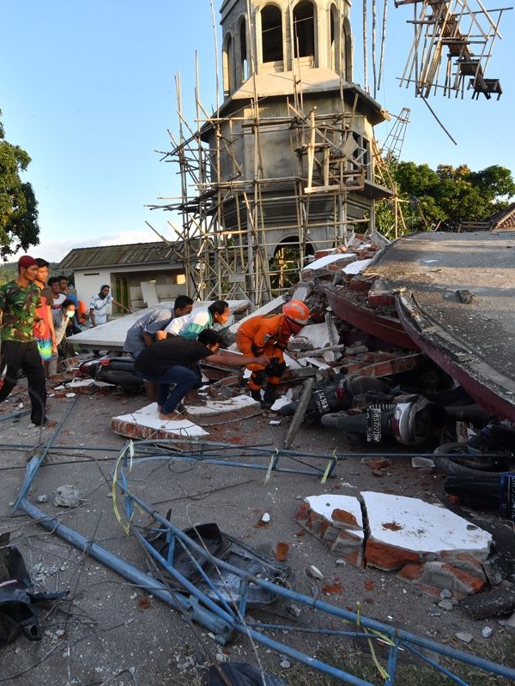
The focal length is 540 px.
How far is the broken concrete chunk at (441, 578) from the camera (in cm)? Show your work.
Edges: (403, 566), (482, 589)
Actual span ≈ 36.5 cm
Span in pixels = √((482 − 403)² + (589 − 566)²) = 82 px
Distance from the camera = focal length × actual span ÷ span in pixels = 540 × 36.5 ÷ 82 = 240.4 cm
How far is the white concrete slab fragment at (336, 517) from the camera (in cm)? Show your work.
Edges: (303, 501), (362, 517)
Actual span ≈ 33.6 cm
Span in pixels = √((362 − 303)² + (517 − 501)²) = 61 px
Distance from the camera = focal length × actual span ÷ span in pixels = 540 × 33.6 ÷ 61 = 297.4 cm
